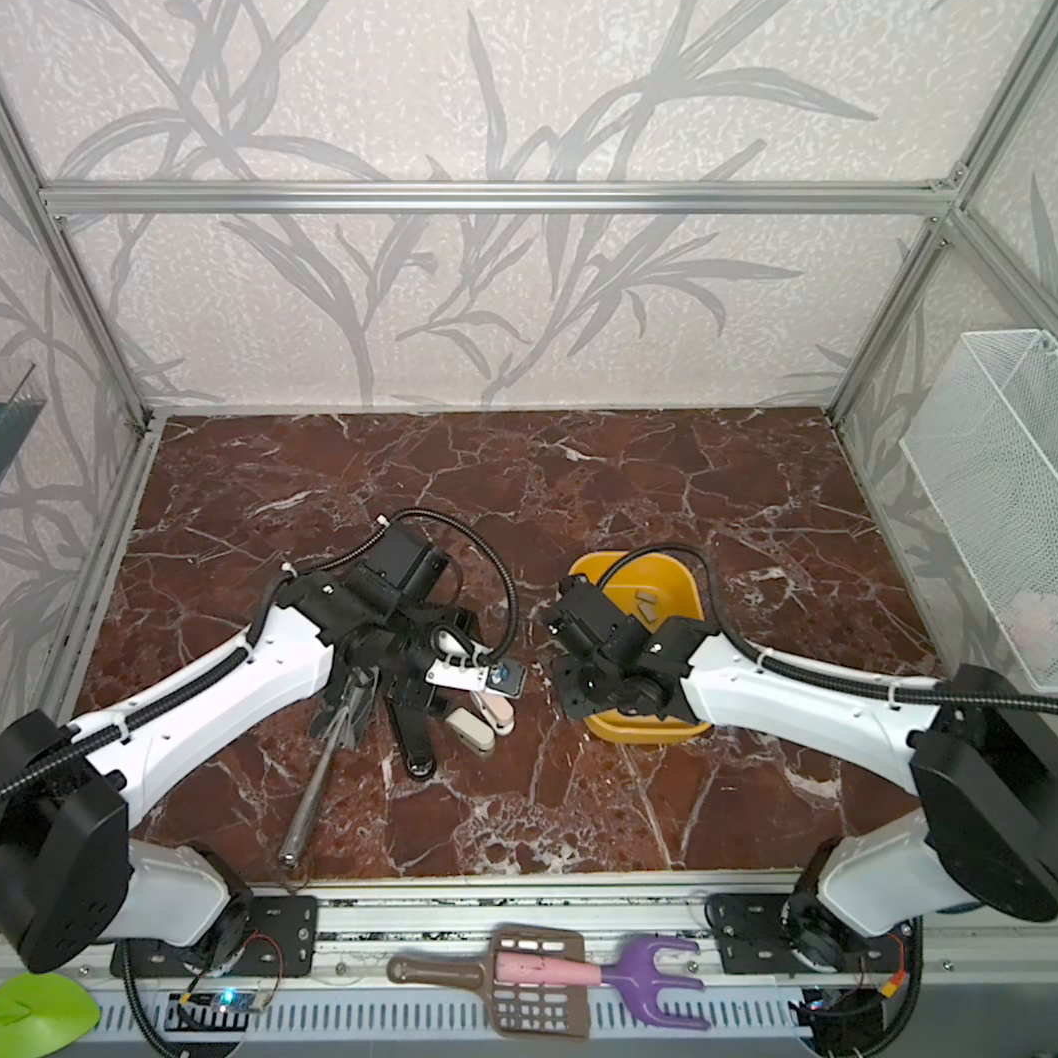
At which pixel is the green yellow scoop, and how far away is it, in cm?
(27, 1017), 69.3 cm
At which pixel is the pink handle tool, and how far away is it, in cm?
(507, 966), 70.7 cm
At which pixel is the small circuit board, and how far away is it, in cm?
(187, 1011), 74.0 cm
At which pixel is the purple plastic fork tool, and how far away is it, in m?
(642, 979), 0.714 m
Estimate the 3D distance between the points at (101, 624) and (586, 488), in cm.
71.9
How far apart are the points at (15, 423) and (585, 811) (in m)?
0.741
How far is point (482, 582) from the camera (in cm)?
103.1
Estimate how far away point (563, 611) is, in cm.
69.6
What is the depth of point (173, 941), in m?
0.611
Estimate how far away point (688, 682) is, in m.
0.594
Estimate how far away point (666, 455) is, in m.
1.189
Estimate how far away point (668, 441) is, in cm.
120.5
